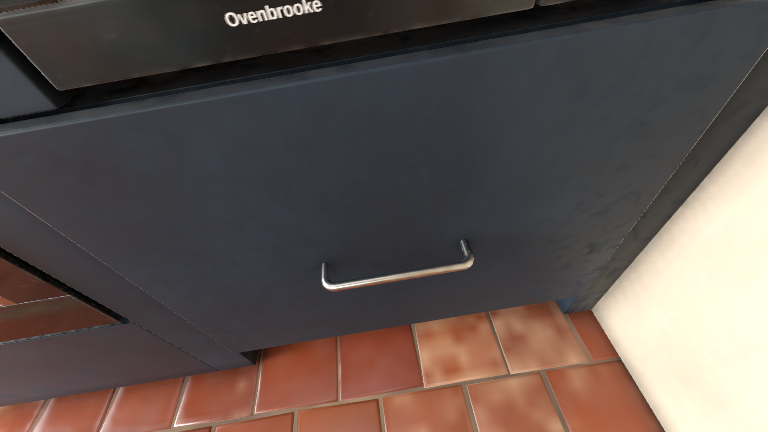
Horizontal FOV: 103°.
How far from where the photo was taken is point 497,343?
629 mm

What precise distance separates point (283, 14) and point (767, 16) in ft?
1.160

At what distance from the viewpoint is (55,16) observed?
18.9cm

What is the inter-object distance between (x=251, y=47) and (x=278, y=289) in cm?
31.0

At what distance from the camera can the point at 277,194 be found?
0.987ft

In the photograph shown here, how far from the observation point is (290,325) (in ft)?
1.682

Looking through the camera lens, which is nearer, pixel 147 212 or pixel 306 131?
pixel 306 131

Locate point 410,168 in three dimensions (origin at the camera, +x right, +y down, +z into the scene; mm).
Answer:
(26, -46, 297)

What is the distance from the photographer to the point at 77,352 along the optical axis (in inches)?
20.41

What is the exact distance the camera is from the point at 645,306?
0.503 meters

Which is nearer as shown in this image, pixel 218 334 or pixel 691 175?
pixel 691 175

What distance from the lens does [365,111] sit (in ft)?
0.813

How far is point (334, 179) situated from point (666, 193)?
0.415 meters

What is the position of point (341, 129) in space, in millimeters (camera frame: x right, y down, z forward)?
(-36, -72, 257)

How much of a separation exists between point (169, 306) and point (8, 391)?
52.3 centimetres

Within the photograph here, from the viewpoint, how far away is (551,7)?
0.258 metres

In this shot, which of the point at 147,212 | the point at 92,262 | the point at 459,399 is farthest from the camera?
the point at 459,399

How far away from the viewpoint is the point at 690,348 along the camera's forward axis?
1.428ft

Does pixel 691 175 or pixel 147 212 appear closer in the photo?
pixel 147 212

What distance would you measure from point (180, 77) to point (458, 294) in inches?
17.75

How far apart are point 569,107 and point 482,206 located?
0.416ft

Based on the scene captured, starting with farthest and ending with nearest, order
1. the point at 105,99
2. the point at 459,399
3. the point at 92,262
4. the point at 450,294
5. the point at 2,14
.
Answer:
1. the point at 459,399
2. the point at 450,294
3. the point at 92,262
4. the point at 105,99
5. the point at 2,14

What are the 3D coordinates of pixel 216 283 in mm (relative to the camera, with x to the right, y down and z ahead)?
(-217, 88, 399)
